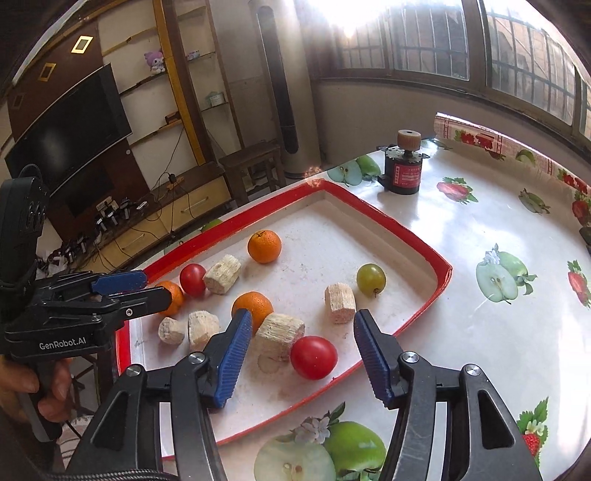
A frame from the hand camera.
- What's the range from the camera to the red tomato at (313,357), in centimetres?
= 13.9
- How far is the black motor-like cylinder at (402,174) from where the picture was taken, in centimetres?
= 28.2
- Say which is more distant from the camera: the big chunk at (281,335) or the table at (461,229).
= table
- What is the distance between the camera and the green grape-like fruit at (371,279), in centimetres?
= 18.2
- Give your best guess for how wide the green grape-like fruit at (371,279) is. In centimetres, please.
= 2.8
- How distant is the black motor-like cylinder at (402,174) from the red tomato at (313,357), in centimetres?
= 26.6
